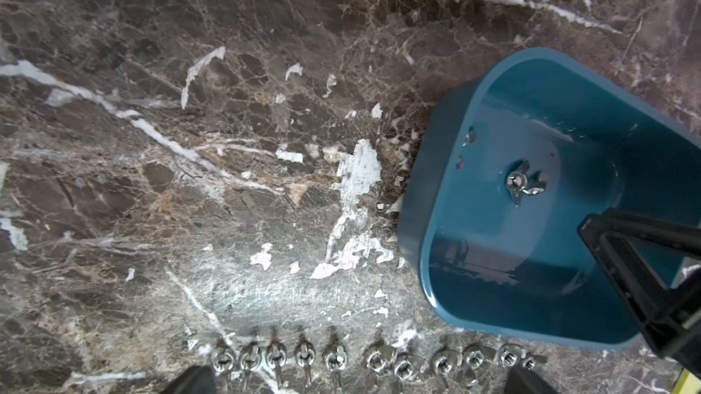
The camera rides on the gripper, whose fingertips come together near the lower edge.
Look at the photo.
> Which way is the shallow teal-blue plastic storage box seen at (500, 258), left or right of the gripper jaws? Tell me briefly.
Hmm, right.
> Along the approach axis only, how far from the fingertips to the shallow teal-blue plastic storage box? Tell me briefly.
167 mm.
